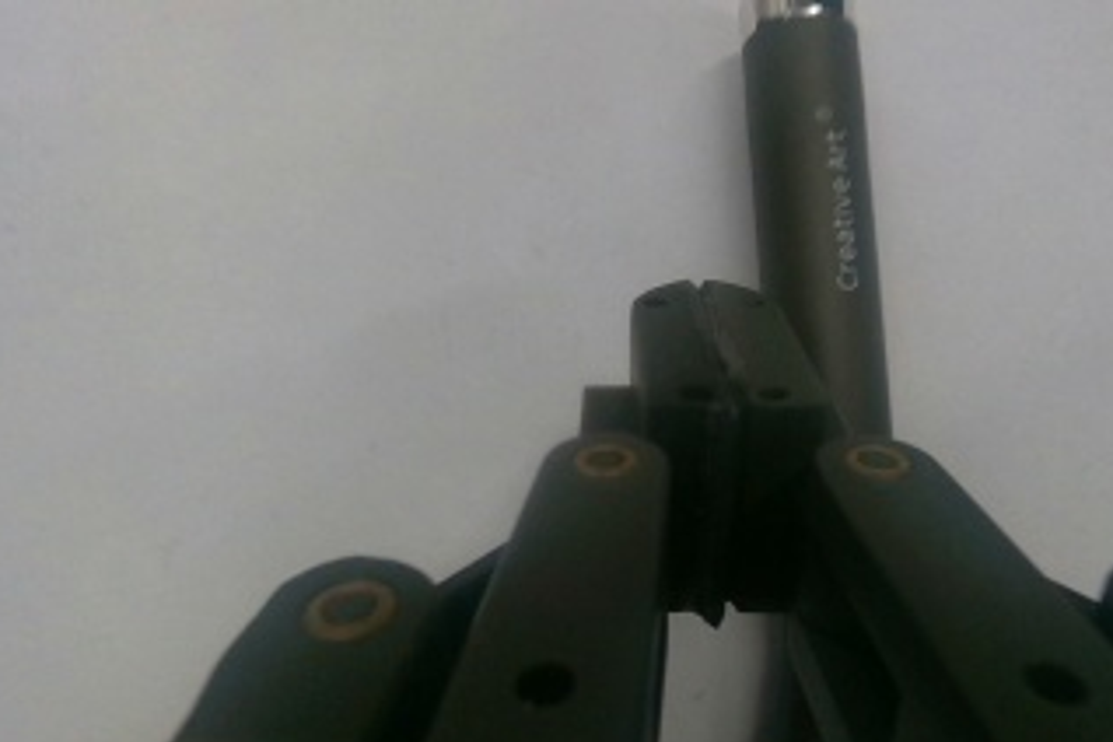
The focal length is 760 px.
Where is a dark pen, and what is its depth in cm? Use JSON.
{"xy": [803, 89], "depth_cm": 11.8}
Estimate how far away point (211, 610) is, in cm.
12.1
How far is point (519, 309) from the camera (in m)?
0.128
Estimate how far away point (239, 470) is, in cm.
12.3
